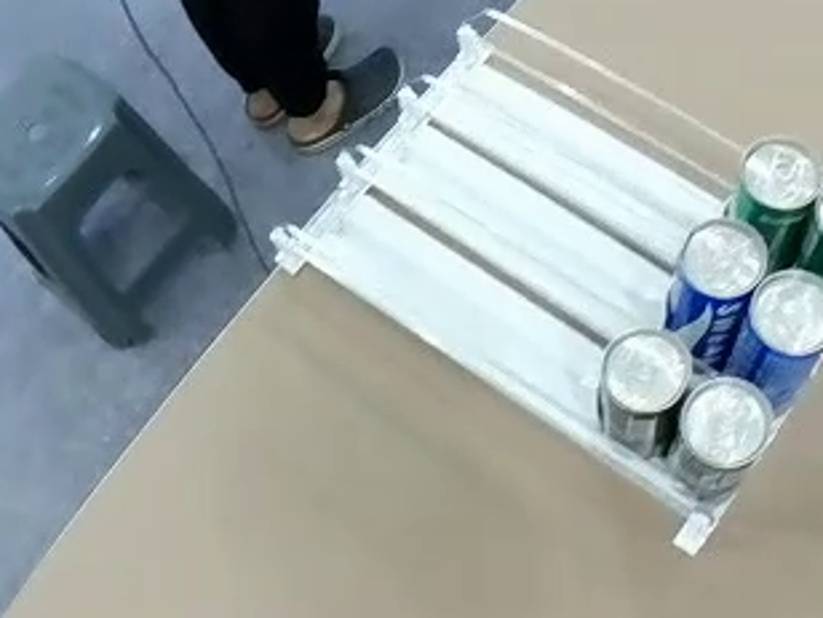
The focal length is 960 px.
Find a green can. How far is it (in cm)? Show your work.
Pixel: (778, 191)
Endpoints: (736, 192), (810, 215)
Apparent span = √((810 − 736)² + (215 − 192)²) = 77 px
Actual span ≈ 4.7 cm
Distance = focal length × actual span ÷ apparent span = 960 × 4.7 ÷ 77 = 58.6 cm
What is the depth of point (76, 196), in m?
1.378
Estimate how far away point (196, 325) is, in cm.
170.3
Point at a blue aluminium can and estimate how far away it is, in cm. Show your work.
Pixel: (725, 258)
Endpoints: (677, 273), (746, 303)
Apparent span = √((746 − 677)² + (303 − 273)²) = 75 px
Actual span ≈ 4.3 cm
Distance = focal length × actual span ÷ apparent span = 960 × 4.3 ÷ 75 = 55.0 cm
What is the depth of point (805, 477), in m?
0.644
